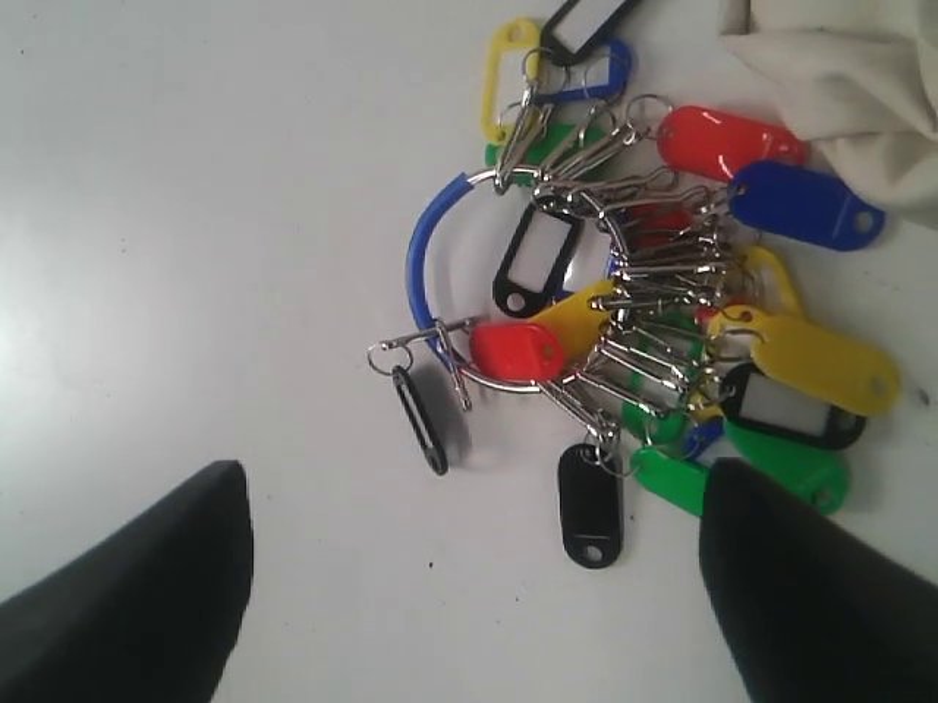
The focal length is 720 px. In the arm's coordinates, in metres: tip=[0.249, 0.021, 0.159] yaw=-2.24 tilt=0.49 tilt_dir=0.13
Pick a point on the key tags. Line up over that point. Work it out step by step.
Key tags: at (645, 324)
Going straight down, the gripper lands at: (616, 400)
Offset right in the image ≈ 0.010 m
Offset up in the image ≈ 0.027 m
Image right, in the arm's axes = (cos(yaw), sin(yaw)) = (cos(-2.24), sin(-2.24)) = (-0.620, -0.784)
Image up, in the arm's axes = (-sin(yaw), cos(yaw)) = (0.784, -0.620)
Move = offset right × image right + offset up × image up = 0.010 × (-0.620, -0.784) + 0.027 × (0.784, -0.620) = (0.015, -0.025) m
Goal = tip + move = (0.249, 0.021) + (0.015, -0.025) = (0.264, -0.004) m
Length of the move = √(0.015² + (-0.025)²) = 0.029 m
Lined up before moving (within 0.02 m)? 0.029 ≥ 0.02, so no
